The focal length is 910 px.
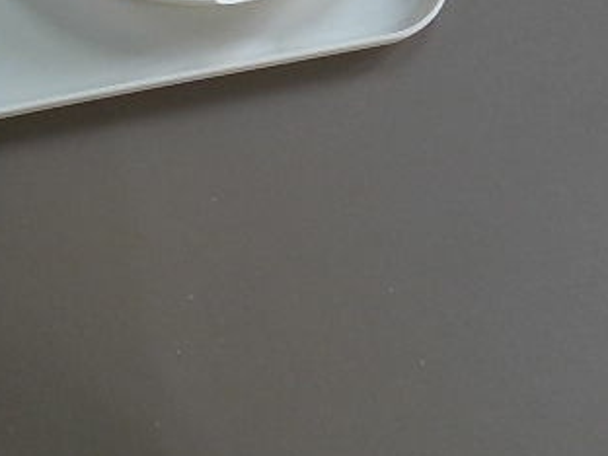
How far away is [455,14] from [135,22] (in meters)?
0.146

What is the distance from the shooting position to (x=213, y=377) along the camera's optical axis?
373 mm

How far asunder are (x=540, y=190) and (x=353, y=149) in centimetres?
8.5

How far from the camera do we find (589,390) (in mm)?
396

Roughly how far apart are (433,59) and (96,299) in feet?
0.608

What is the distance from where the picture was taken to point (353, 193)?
1.309 feet

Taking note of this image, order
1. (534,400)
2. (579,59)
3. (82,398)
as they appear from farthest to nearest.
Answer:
(579,59) > (534,400) > (82,398)

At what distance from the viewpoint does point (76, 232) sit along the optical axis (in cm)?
37.6

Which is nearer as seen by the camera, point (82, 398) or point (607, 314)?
point (82, 398)

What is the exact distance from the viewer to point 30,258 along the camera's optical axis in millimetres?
371

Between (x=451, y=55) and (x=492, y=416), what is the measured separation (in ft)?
0.528

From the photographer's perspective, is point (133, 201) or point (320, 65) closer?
point (133, 201)

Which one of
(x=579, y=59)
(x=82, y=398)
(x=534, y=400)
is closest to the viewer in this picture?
(x=82, y=398)

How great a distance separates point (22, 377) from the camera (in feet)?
1.184

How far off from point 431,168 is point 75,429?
18.9cm

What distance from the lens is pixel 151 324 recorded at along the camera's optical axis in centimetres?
37.3

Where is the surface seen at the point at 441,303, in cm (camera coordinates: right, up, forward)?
(5.8, -3.2, 39.4)

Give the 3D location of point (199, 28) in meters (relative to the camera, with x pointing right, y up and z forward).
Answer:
(-0.046, 0.089, 0.402)

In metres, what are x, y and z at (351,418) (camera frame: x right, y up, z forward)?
(0.020, -0.079, 0.378)

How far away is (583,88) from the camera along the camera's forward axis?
426 mm

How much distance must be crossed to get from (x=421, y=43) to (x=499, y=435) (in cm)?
17.6

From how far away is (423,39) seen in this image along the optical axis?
42.0cm

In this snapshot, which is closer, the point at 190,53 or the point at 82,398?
the point at 82,398
